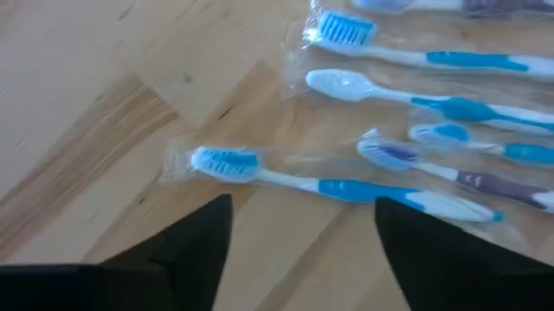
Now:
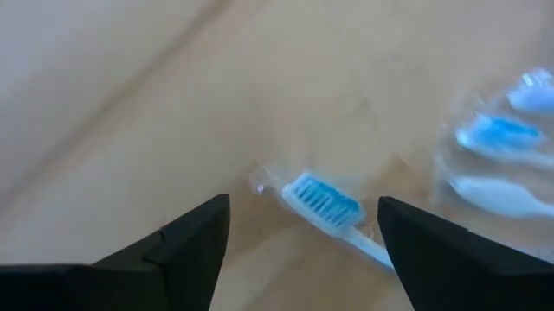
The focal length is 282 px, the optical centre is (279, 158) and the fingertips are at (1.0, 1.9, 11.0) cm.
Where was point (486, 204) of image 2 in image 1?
[334, 93]
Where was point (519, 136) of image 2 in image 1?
[357, 29]
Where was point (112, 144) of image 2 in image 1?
out of view
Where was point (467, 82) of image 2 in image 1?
out of view
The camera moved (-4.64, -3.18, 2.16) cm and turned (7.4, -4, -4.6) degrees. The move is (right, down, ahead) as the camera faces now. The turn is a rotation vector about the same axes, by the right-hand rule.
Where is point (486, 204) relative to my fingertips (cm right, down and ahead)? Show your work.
In image 1: (334, 93)
Lens distortion: small
Corrected for the turn = (334, 93) rotated by (-7.4, 4, 4.6) degrees = (357, 135)
Parallax in x = 357 - 486 = -129 px
Pixels from centre = 357 - 279 = 78 px
Depth = (focal length * move right - pixels from centre * move ahead) / parallax = (282 * (-4.64) - 78 * 2.16) / (-129) = (-1308.48 - 168.48) / (-129) = -1476.96 / (-129) = 11.4 cm
Right of the camera ~ 8.5 cm
Down from the camera ~ 1.9 cm
Offset = (right, down, depth) - fingertips = (8.5, 1.9, 11.4) - (1.0, 1.9, 11.0) = (7.5, 0.0, 0.4) cm
Between the fingers? no
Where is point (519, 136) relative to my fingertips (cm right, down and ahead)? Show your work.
In image 1: (357, 29)
Lens distortion: small
Corrected for the turn = (357, 29) rotated by (-7.4, 4, 4.6) degrees = (383, 76)
Parallax in x = 383 - 519 = -136 px
Pixels from centre = 383 - 279 = 104 px
Depth = (focal length * move right - pixels from centre * move ahead) / parallax = (282 * (-4.64) - 104 * 2.16) / (-136) = (-1308.48 - 224.64) / (-136) = -1533.12 / (-136) = 11.3 cm
Right of the camera ~ 9.8 cm
Down from the camera ~ -0.9 cm
Offset = (right, down, depth) - fingertips = (9.8, -0.9, 11.3) - (1.0, 1.9, 11.0) = (8.8, -2.8, 0.3) cm
Between the fingers? no
